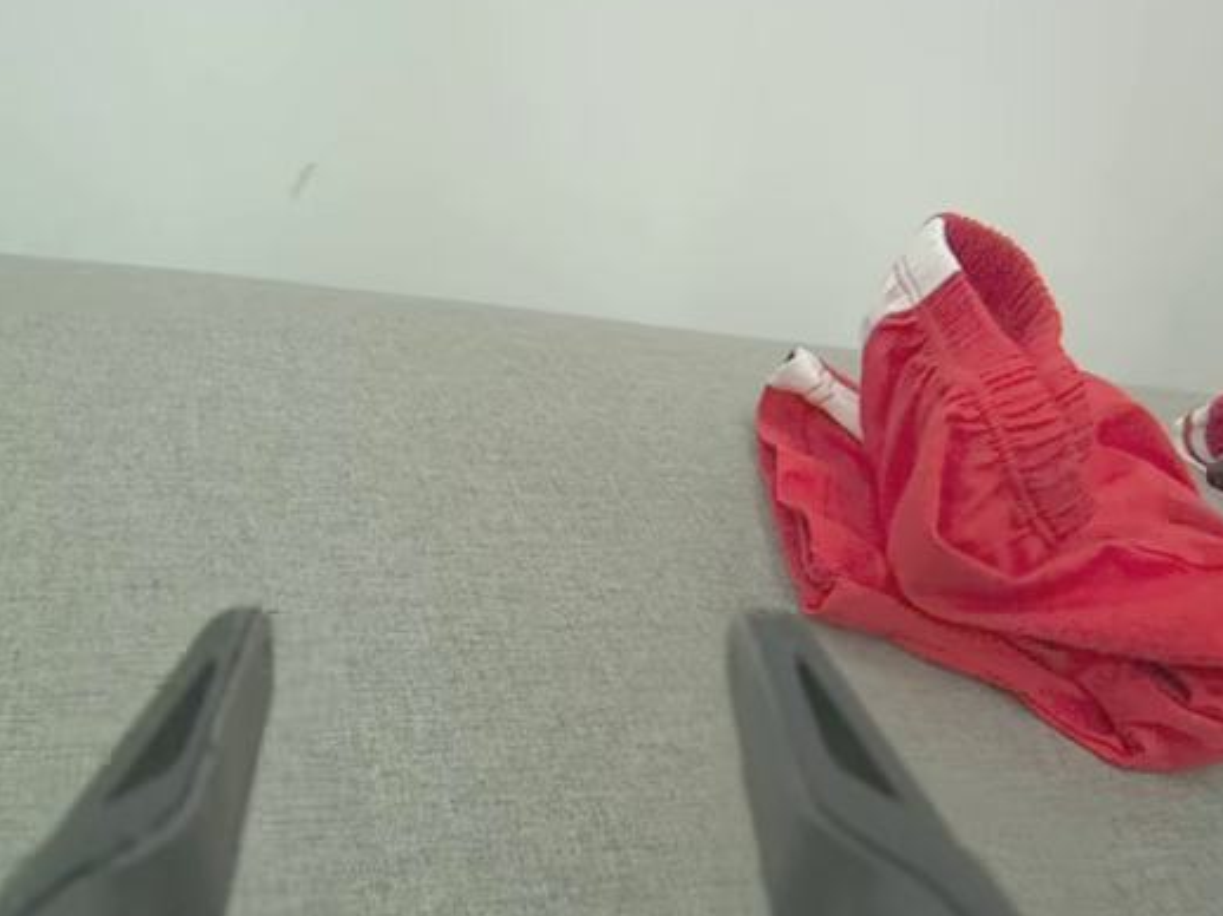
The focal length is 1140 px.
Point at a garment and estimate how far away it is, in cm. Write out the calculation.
Position in the image: (1030, 537)
Endpoints: (862, 371), (1206, 764)
Size in the image = √((1206 − 862)² + (764 − 371)²) = 522 px
Actual size ≈ 13.6 cm
Depth = focal length × actual size / size in the image = 1140 × 13.6 / 522 = 29.7 cm
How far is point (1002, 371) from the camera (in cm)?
28.8
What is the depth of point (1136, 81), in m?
0.60
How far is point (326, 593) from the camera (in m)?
0.27
